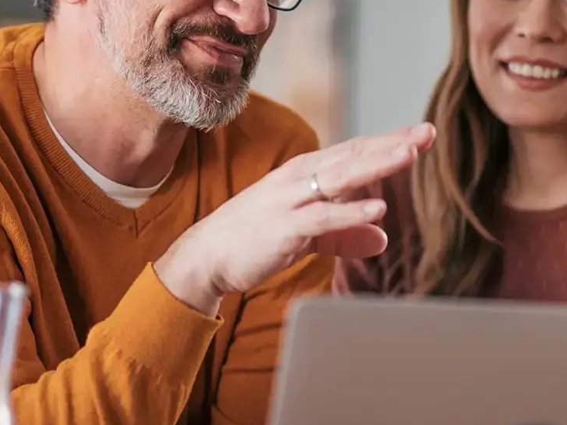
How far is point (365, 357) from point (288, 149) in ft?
3.89

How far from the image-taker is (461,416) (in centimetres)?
85

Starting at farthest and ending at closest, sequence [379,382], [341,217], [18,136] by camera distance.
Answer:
[18,136] > [341,217] > [379,382]

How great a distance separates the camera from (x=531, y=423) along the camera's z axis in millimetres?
864

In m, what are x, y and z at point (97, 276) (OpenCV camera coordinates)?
(-0.19, 0.07, 1.77)

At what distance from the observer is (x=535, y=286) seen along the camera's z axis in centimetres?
208

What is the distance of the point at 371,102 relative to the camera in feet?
19.7

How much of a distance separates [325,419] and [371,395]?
0.03 m

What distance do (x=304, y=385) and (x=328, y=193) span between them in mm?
394

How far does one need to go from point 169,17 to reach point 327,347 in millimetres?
1081

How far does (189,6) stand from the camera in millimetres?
1861

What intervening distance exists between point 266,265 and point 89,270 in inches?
21.5

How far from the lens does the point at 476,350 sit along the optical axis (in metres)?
0.84

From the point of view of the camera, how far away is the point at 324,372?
83 cm

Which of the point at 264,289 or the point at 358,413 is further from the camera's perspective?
the point at 264,289

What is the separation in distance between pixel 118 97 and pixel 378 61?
4.18 m

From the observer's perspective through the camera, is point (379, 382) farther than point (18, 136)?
No

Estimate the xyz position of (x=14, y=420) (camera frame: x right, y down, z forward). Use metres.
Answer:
(-0.14, 0.11, 0.95)

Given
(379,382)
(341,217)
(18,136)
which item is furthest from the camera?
(18,136)

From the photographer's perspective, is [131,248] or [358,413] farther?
[131,248]

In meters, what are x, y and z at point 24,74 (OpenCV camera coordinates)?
(-0.27, -0.14, 1.85)

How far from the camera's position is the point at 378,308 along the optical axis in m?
0.82

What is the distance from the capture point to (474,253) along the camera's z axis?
2.11m
